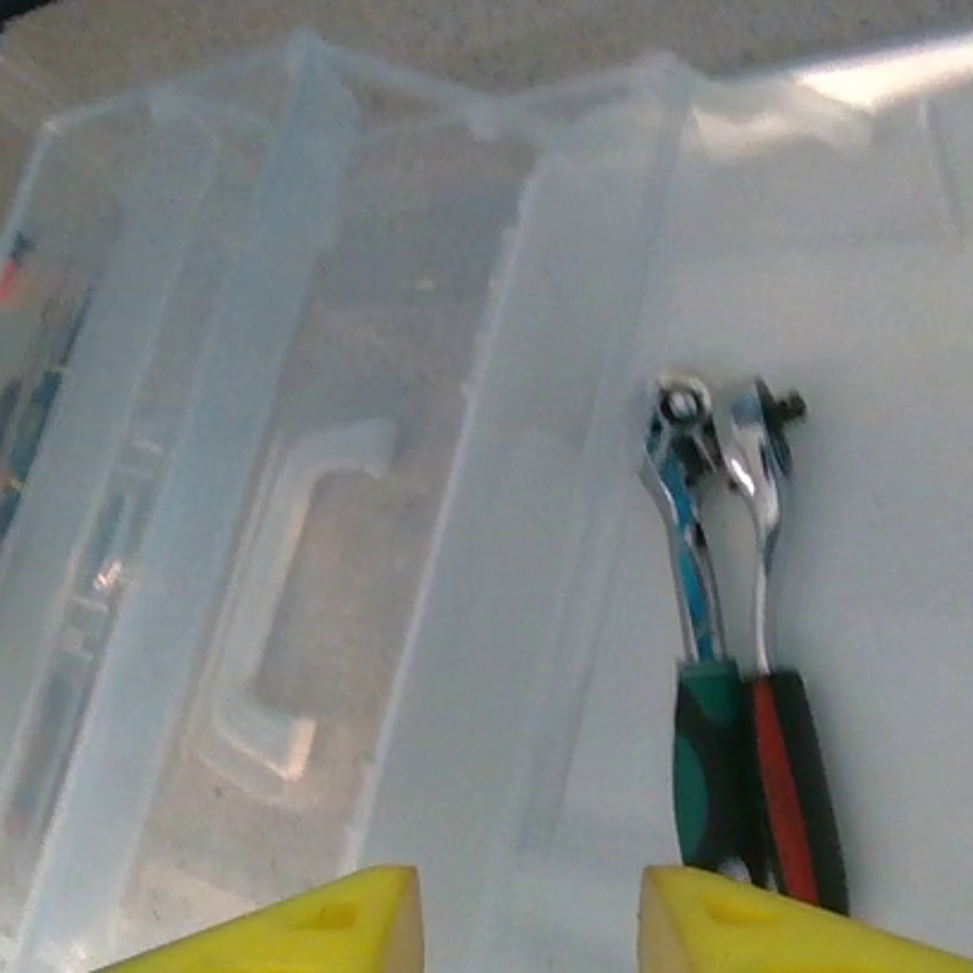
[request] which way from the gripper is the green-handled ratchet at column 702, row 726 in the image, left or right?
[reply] right
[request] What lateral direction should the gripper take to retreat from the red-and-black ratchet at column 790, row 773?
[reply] left
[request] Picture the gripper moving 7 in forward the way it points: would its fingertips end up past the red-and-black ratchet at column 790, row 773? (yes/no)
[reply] Yes.
